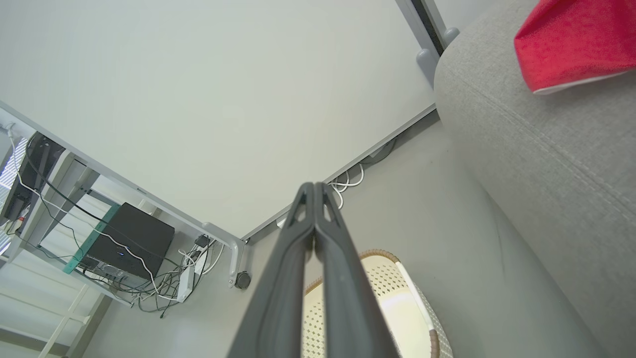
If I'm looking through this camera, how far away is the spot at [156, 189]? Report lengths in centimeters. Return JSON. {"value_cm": 85.7}
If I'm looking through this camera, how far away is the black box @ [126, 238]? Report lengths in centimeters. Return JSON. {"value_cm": 171.7}
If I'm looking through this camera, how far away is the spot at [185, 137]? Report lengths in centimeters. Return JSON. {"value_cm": 74.4}
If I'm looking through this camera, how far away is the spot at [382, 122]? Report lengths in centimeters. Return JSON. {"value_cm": 76.4}
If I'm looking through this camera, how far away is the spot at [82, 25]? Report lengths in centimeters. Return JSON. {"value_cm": 54.1}
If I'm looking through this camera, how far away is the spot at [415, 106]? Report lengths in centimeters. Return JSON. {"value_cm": 74.0}
